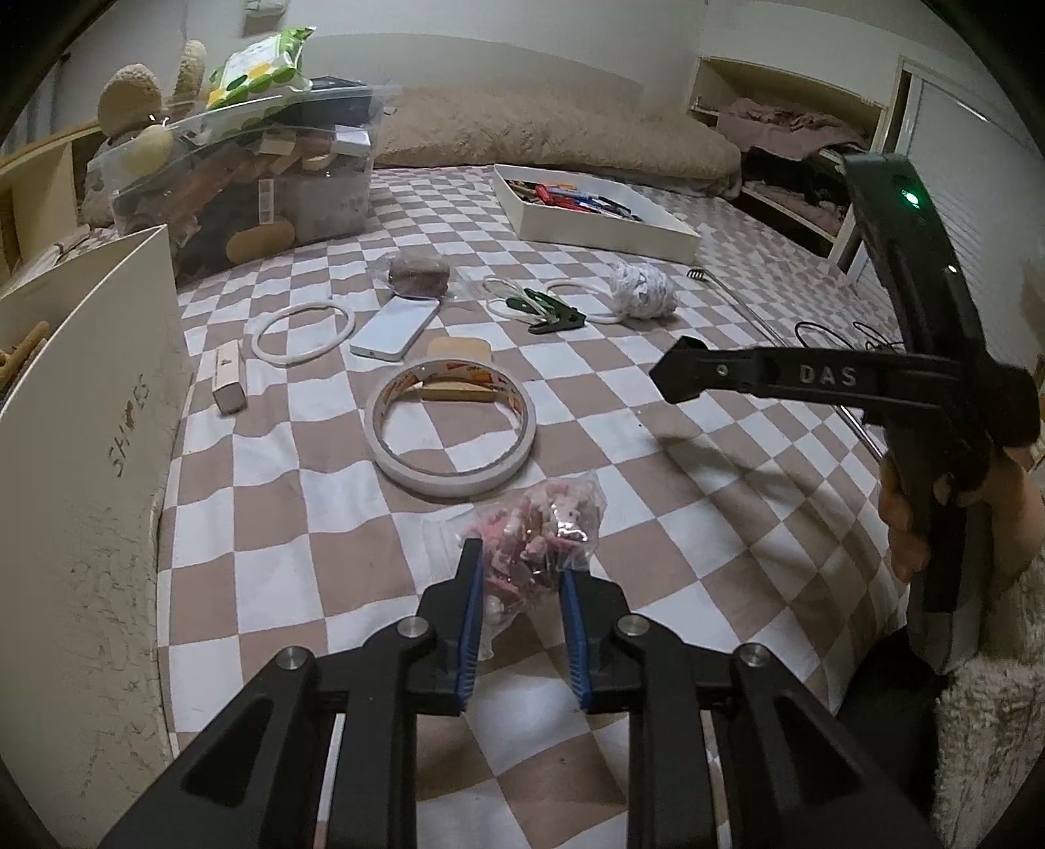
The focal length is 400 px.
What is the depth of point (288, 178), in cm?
32.2
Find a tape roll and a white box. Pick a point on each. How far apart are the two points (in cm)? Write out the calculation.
Tape roll: at (441, 484), depth ≈ 17.7 cm
White box: at (661, 237), depth ≈ 47.2 cm
Offset across the image ≈ 38.4 cm
Depth offset = 47.2 - 17.7 = 29.5 cm
Straight-line distance = sqrt(offset across the image^2 + depth offset^2) = sqrt(38.4^2 + 29.5^2) = 48.4 cm
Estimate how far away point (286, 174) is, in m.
0.316
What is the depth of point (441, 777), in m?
0.097
